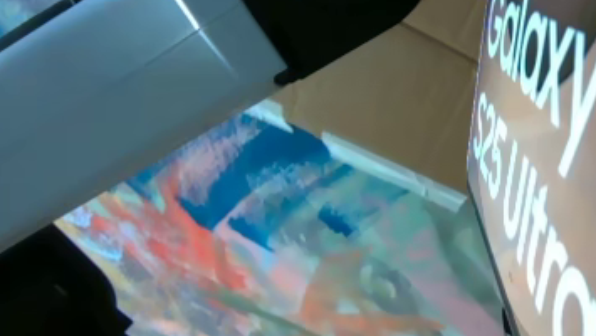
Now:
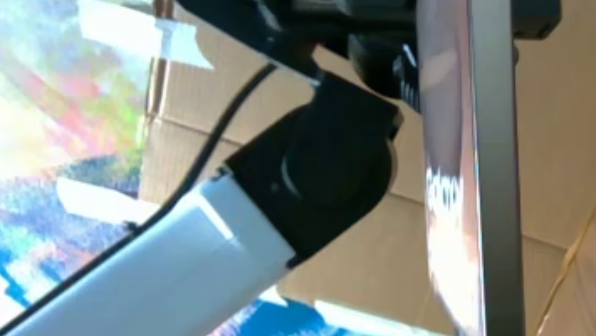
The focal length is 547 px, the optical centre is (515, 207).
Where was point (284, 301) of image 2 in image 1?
[290, 127]
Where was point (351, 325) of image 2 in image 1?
[357, 163]
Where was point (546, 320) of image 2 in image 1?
hidden
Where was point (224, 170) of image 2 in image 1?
moved
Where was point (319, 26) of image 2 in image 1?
moved
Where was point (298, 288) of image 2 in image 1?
[303, 115]
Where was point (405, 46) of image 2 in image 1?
out of view
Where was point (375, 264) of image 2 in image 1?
[388, 104]
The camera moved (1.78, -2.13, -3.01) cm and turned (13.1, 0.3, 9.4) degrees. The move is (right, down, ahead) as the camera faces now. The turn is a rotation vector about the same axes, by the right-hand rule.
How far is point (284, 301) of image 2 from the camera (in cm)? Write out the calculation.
Same point in image 1: (290, 127)
Lens distortion: small
Corrected for the turn = (290, 127) rotated by (-13.1, -0.3, -9.4) degrees = (287, 290)
Parallax in y = 290 − 301 = -11 px
Pixels from centre = 290 − 207 = 83 px
Depth = (focal length × move down − pixels from centre × move ahead) / parallax = (547 × (-2.13) − 83 × (-3.01)) / (-11) = (-1165.11 − (-249.83)) / (-11) = -915.28 / (-11) = 83.2 cm
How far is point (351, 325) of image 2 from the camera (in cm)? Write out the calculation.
Same point in image 1: (357, 163)
Lens distortion: small
Corrected for the turn = (357, 163) rotated by (-13.1, -0.3, -9.4) degrees = (357, 315)
Parallax in y = 315 − 325 = -10 px
Pixels from centre = 315 − 207 = 108 px
Depth = (focal length × move down − pixels from centre × move ahead) / parallax = (547 × (-2.13) − 108 × (-3.01)) / (-10) = (-1165.11 − (-325.08)) / (-10) = -840.03 / (-10) = 84.0 cm
